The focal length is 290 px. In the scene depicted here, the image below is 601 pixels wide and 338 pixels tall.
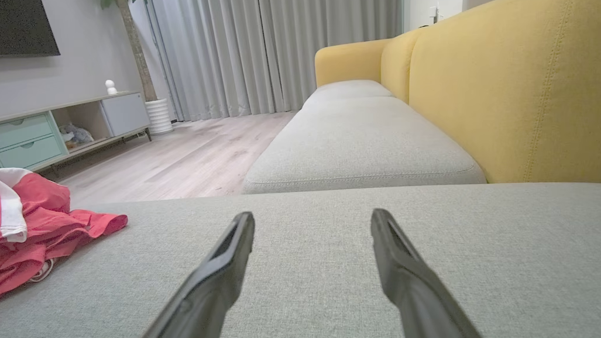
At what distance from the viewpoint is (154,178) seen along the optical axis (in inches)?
75.31

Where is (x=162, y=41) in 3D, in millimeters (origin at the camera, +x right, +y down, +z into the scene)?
(-1700, -1576, 3753)

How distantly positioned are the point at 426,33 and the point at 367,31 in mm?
2381

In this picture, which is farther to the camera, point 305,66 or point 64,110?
point 305,66

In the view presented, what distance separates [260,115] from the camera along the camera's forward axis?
3755mm

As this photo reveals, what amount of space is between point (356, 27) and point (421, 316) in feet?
12.515

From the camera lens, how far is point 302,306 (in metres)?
0.235

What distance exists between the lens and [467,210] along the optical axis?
35.1 centimetres

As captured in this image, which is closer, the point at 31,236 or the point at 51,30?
the point at 31,236

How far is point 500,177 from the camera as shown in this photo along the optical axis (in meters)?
0.596

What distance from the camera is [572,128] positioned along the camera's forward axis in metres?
0.482

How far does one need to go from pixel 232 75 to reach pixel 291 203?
3689 millimetres

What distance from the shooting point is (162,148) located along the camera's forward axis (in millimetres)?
2699

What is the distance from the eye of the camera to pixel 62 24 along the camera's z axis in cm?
256.2

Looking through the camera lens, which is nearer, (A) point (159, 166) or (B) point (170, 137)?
(A) point (159, 166)

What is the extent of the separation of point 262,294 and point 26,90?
2915 millimetres

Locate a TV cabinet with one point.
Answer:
(21, 133)

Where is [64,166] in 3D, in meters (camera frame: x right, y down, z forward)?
(-2.021, -0.018, 2.494)
